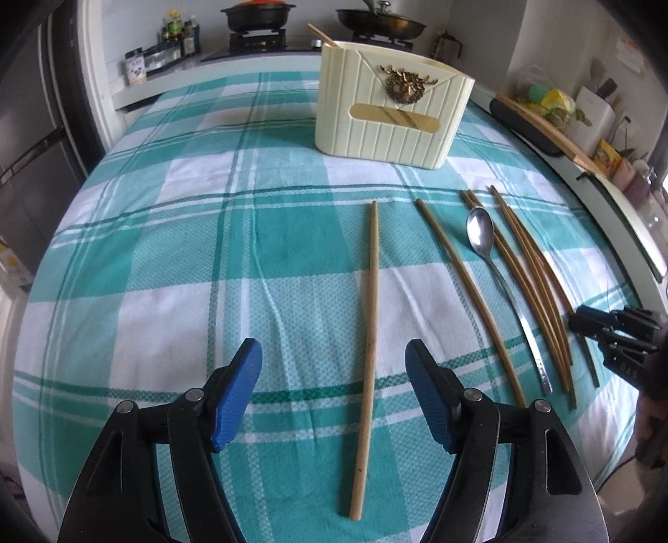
[request] Find a single chopstick. Give the pixel, then the depth in millimetres.
[reply] 370,301, 168 mm
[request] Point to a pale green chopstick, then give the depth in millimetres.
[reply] Not visible
[request] How far into the scene is the teal-and-white checked cloth at 166,259, counting from the camera? Give it in millimetres.
[reply] 171
[request] Do you have the holder in sight? Return a boolean.
[reply] True
